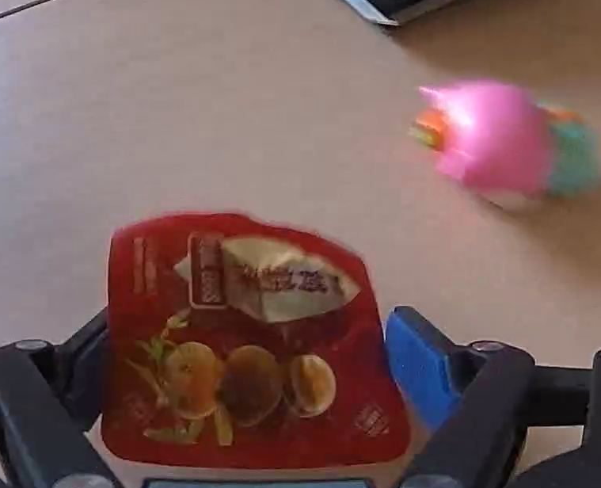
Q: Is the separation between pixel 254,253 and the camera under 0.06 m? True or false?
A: false
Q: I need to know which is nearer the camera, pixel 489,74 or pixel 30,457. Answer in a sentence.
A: Pixel 30,457 is the nearer one.
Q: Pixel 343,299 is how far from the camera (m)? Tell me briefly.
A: Maybe 0.127 m.
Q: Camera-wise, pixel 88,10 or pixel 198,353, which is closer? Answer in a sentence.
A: It's pixel 198,353.
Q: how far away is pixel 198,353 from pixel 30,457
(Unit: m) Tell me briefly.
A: approx 0.055 m
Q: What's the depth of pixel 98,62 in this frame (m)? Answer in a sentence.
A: It's roughly 0.261 m from the lens.
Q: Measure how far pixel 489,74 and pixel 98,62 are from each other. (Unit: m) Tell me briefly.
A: Around 0.190 m.
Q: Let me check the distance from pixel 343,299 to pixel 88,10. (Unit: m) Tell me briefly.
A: Estimated: 0.239 m.
